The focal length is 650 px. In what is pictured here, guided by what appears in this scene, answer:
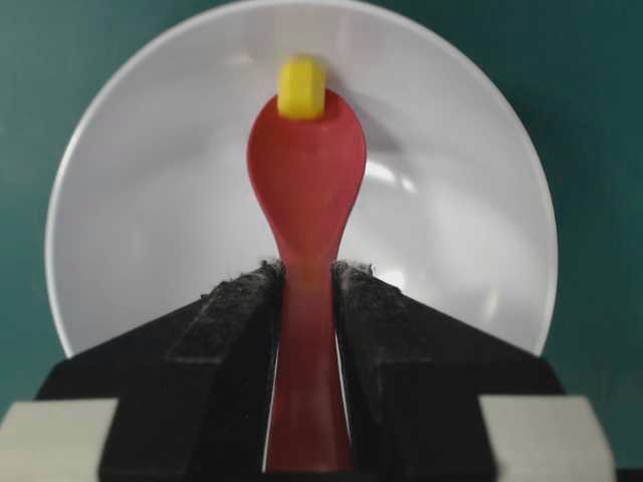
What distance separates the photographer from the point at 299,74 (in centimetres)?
19.2

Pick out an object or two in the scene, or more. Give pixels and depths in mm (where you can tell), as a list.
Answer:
- yellow block (300, 88): 193 mm
- bowl (152, 201): 224 mm
- spoon (306, 181)

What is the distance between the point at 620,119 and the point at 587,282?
62 mm

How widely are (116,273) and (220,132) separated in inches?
2.36

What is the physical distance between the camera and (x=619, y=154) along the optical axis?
0.242m

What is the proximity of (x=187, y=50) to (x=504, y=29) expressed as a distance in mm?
120

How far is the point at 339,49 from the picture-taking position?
19.8 centimetres

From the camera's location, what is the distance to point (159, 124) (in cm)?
21.0

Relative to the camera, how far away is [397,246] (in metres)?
0.236

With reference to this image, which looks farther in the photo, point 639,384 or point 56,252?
point 639,384

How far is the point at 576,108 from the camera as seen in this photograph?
9.56 inches

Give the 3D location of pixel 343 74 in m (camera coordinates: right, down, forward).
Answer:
(0.008, -0.056, 0.207)

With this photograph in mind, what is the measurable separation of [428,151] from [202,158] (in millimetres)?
79

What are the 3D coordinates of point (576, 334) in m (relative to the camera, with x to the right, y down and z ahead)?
(0.098, 0.032, 0.246)

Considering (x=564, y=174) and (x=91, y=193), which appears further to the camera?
(x=564, y=174)

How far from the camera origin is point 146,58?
189 millimetres

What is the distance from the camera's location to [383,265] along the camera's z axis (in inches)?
9.34
